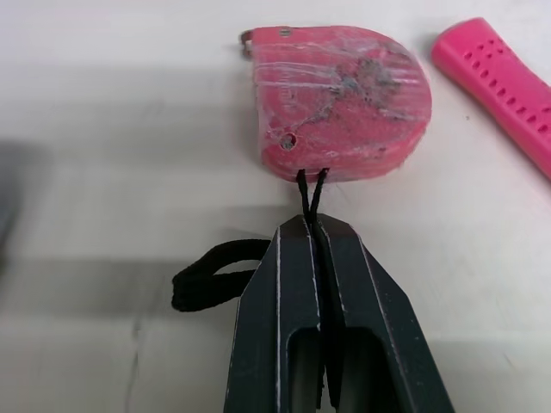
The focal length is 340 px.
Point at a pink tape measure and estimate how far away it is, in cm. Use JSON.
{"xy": [343, 95], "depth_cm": 11.0}
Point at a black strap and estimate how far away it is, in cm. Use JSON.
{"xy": [200, 290], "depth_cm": 9.5}
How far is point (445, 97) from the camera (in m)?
0.13
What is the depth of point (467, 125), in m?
0.12
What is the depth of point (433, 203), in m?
0.11
